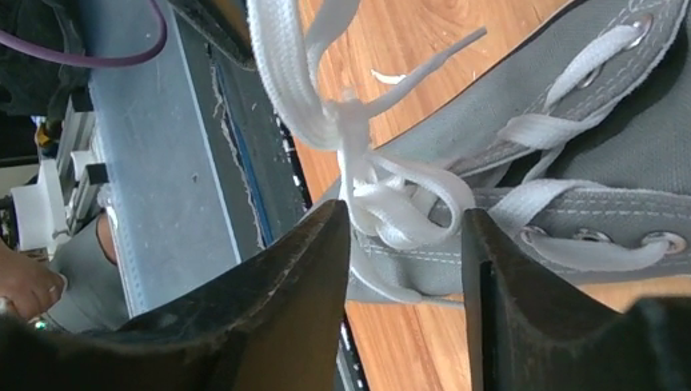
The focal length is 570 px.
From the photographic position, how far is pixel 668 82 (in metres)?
0.12

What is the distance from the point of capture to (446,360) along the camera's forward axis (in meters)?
0.27

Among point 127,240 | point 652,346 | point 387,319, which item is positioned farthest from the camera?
point 127,240

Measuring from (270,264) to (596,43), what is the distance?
0.09 meters

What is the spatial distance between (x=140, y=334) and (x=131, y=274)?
76.7cm

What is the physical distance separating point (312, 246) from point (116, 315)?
955 millimetres

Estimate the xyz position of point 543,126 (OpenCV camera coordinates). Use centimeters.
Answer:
(5.0, -1.7, 13.8)

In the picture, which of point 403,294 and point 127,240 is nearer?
point 403,294

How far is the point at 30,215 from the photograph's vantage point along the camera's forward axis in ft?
3.50

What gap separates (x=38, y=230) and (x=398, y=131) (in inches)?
37.93

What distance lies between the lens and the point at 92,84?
0.84m

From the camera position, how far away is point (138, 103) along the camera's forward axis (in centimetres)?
65.5

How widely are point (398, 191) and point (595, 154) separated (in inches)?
2.05

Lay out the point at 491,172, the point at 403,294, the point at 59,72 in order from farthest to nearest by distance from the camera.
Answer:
the point at 59,72 > the point at 403,294 > the point at 491,172

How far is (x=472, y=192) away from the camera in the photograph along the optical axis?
15.2cm

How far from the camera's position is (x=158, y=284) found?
27.09 inches

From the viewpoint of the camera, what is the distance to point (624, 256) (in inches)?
4.96

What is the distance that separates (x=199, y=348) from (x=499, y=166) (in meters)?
0.11

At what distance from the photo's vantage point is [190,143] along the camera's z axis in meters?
0.53

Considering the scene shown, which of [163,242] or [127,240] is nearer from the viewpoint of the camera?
[163,242]

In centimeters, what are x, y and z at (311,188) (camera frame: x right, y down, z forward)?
(-1.9, -0.5, 35.8)

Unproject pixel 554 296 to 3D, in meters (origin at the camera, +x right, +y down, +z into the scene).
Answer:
(0.031, 0.015, 0.082)

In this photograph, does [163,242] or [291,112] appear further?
[163,242]
